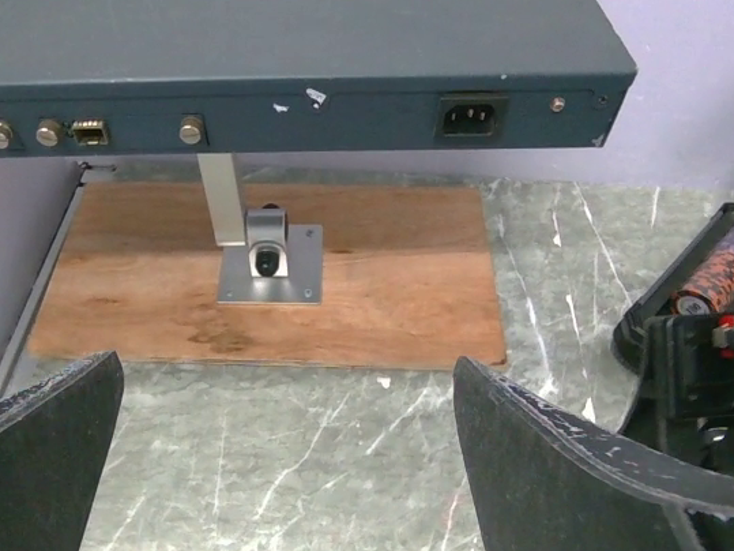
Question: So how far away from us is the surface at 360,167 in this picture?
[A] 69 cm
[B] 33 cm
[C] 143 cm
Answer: [A]

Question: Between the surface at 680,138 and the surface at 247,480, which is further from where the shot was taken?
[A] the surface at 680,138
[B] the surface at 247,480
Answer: [A]

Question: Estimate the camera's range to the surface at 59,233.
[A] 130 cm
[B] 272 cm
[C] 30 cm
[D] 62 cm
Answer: [D]

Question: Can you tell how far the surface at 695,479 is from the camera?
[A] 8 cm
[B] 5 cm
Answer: [A]

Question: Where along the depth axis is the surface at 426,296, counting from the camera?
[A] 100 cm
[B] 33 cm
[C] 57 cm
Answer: [C]

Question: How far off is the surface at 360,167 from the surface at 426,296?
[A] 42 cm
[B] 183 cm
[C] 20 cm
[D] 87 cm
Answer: [C]

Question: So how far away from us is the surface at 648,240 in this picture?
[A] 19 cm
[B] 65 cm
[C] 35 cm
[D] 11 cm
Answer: [B]

